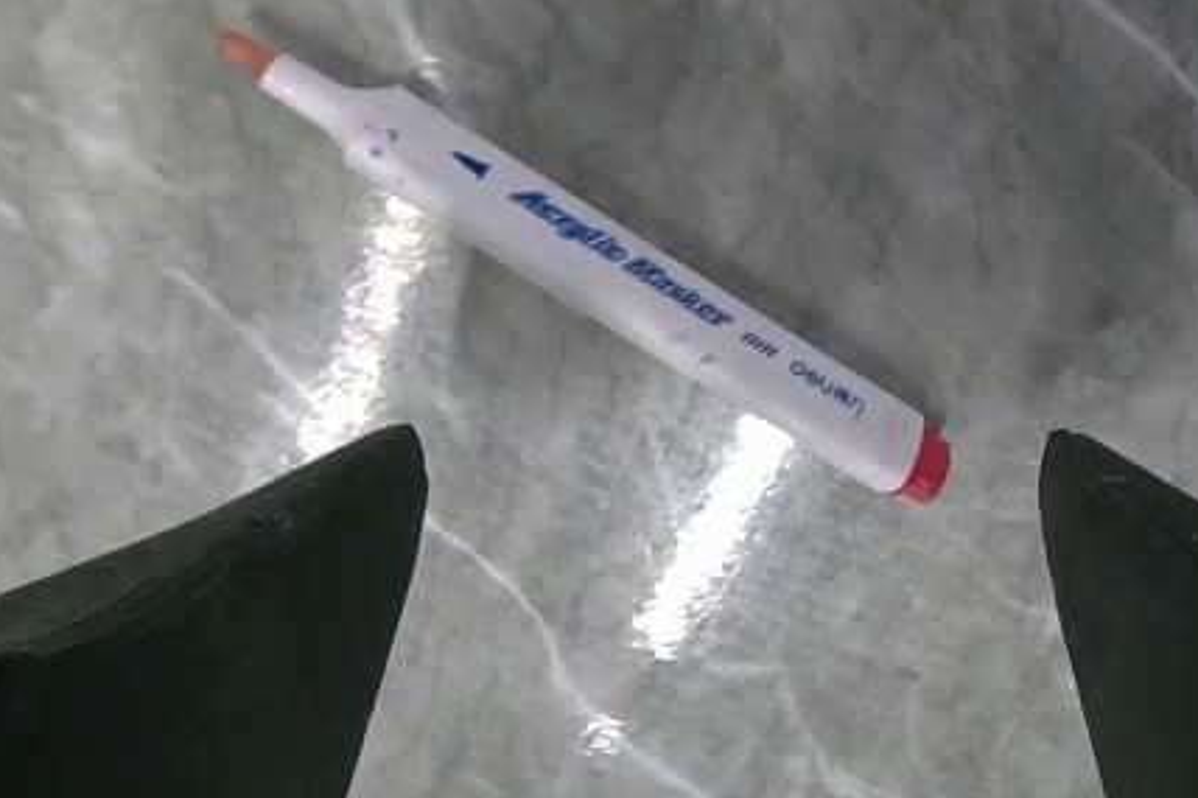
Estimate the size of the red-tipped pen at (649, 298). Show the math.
Physical size ~ 11.2 cm
Opposite edges: (225, 33), (944, 483)
Size in pixels = sqrt((944 - 225)**2 + (483 - 33)**2) = 848 px
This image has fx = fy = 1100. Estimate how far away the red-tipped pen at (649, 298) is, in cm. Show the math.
Distance = focal length * physical size / size in pixels = 1100 * 11.2 / 848 = 14.5 cm
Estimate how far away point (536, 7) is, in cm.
14.0
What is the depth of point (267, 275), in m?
0.15
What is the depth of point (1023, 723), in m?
0.19
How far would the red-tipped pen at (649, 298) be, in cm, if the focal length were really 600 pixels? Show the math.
Distance = focal length * physical size / size in pixels = 600 * 11.2 / 848 = 7.9 cm
